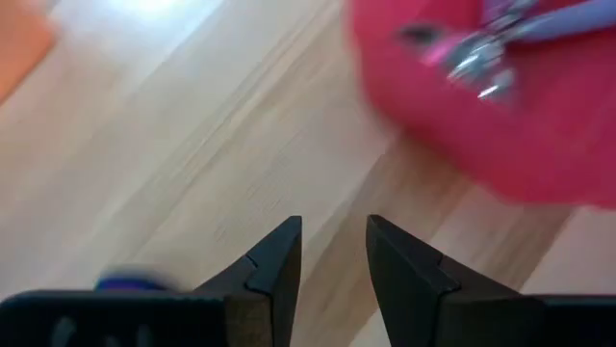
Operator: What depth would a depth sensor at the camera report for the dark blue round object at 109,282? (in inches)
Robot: Depth: 6.0 in.
